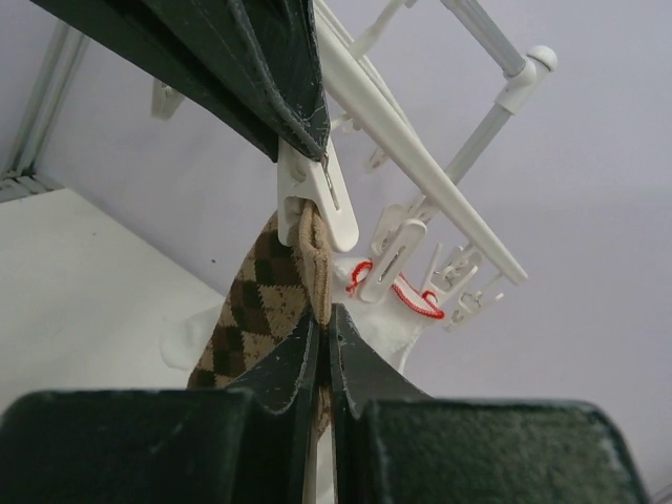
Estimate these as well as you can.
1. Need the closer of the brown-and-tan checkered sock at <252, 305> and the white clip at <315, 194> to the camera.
The white clip
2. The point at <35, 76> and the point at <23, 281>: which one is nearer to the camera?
The point at <23, 281>
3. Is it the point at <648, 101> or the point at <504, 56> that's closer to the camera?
The point at <504, 56>
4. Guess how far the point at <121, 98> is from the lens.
62.2cm
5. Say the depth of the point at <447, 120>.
56.1cm
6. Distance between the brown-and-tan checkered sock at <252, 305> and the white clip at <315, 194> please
5.8cm
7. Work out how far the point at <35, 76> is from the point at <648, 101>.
84.5cm
